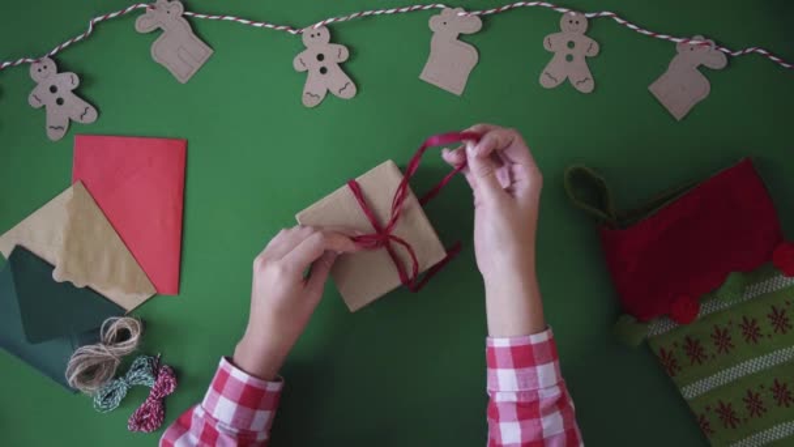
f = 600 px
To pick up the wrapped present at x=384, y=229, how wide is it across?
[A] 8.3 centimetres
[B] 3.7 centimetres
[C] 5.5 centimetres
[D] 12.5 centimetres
D
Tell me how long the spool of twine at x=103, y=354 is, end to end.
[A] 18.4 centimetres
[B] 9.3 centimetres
B
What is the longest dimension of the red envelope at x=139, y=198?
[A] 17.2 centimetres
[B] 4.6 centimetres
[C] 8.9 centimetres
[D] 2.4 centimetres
A
